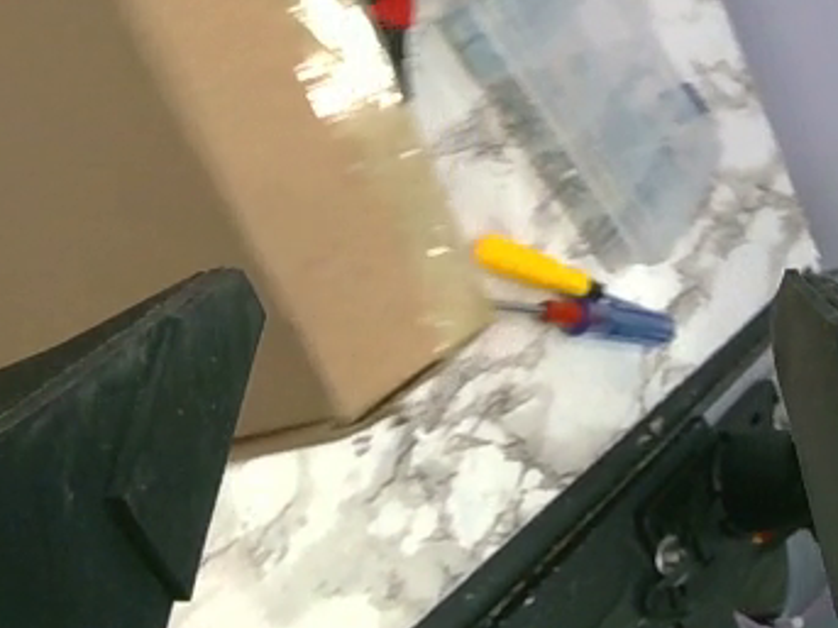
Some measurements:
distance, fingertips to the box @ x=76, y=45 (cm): 13.6
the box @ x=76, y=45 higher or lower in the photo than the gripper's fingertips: higher
